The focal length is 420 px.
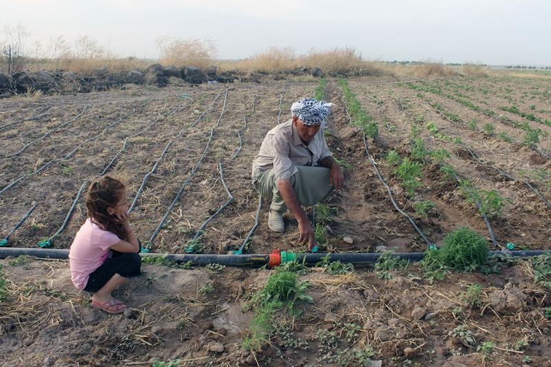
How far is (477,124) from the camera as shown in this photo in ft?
29.6

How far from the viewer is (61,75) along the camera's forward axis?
12483mm

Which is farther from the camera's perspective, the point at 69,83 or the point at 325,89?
the point at 325,89

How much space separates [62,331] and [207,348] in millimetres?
842

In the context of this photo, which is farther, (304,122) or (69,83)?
(69,83)

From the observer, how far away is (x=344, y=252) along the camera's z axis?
3.32m

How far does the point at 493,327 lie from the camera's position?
7.92 feet

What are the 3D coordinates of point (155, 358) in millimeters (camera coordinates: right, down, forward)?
(-646, 938, 2234)

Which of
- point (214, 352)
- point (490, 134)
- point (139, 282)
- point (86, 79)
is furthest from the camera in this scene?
point (86, 79)

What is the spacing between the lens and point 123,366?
2179mm

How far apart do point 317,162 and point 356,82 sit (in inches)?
685

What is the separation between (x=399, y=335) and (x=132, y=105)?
341 inches

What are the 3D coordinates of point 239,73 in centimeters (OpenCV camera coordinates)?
(-162, -502, 1901)

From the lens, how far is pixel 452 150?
6363 millimetres

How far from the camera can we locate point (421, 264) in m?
3.11

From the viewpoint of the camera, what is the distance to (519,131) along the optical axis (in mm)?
7957

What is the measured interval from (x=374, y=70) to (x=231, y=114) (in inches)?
729

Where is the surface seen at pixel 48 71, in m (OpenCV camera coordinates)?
(-6.75, -3.33, 12.40)

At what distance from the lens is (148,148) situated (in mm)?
6042

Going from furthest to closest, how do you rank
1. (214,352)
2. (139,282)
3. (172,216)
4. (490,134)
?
(490,134), (172,216), (139,282), (214,352)

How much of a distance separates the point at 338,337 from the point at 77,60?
607 inches

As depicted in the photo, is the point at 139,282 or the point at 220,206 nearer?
the point at 139,282

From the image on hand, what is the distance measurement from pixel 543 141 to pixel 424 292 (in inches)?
244
